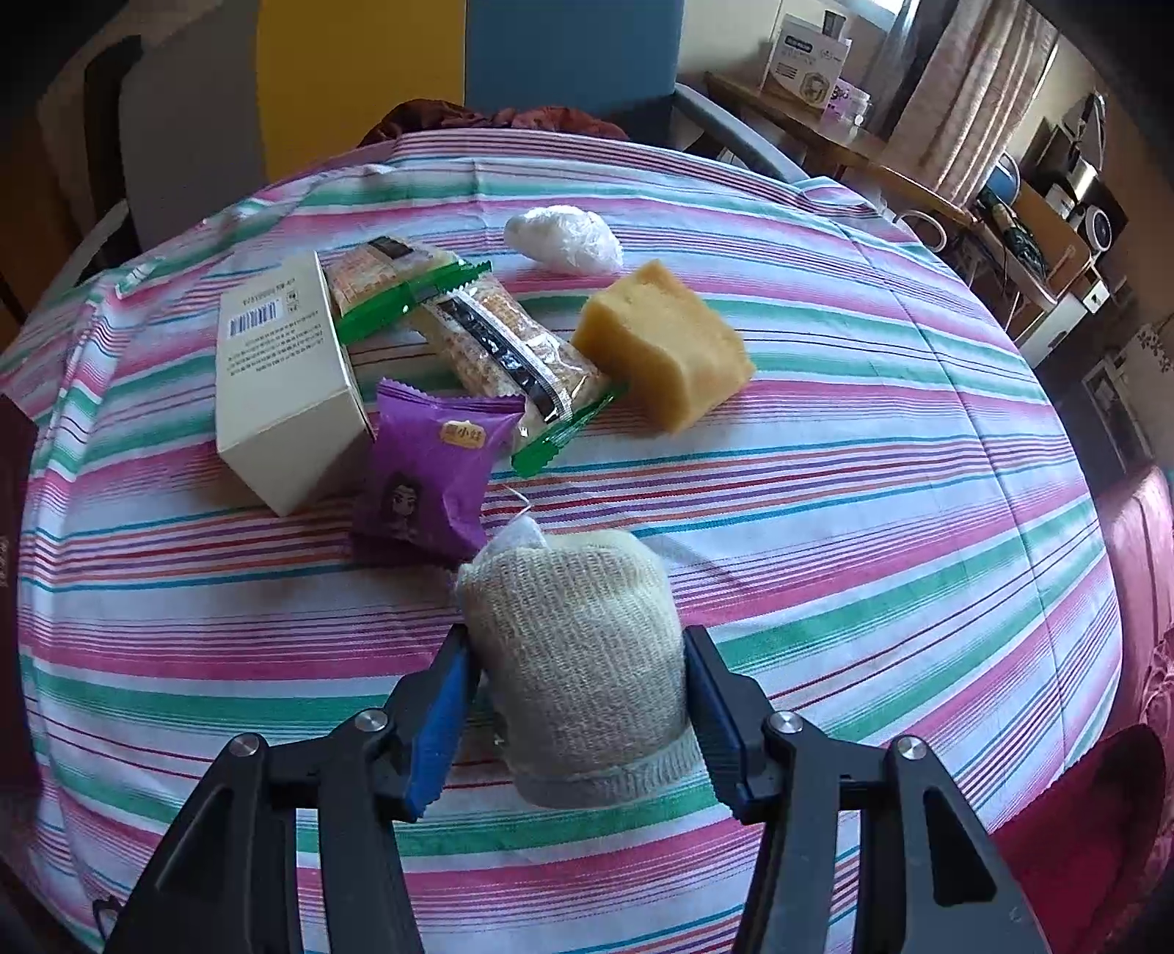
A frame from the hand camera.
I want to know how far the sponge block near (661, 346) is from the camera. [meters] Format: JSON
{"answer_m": 0.167}
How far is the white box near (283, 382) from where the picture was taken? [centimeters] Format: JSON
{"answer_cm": 12.1}
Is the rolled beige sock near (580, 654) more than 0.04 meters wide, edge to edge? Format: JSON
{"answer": true}
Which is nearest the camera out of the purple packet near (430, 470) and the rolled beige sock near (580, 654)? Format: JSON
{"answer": "rolled beige sock"}
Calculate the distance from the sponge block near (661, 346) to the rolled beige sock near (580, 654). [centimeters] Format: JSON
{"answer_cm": 12.3}
